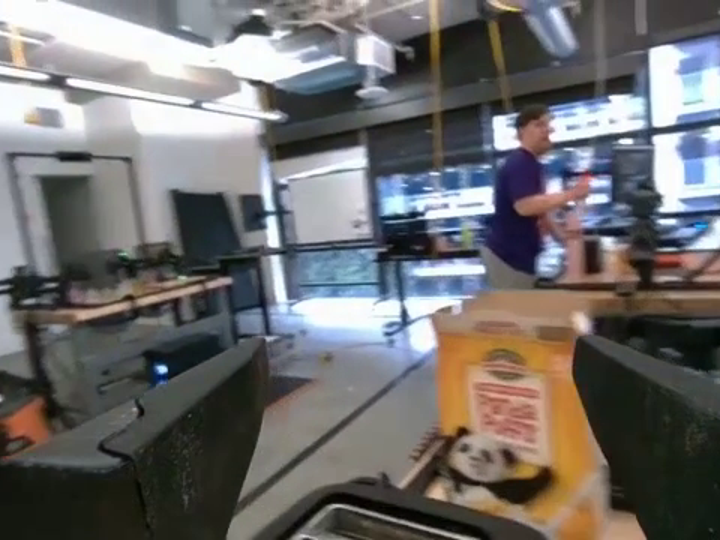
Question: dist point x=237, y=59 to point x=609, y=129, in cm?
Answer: ~366.8 cm

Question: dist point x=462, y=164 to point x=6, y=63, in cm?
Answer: ~407.3 cm

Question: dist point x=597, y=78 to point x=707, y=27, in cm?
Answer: ~85.3 cm

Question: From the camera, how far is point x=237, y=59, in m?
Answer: Roughly 5.011 m from the viewpoint.

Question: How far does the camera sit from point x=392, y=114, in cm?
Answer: The camera is 542.2 cm from point x=392, y=114.

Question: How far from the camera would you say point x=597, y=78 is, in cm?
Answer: Looks like 427.6 cm.

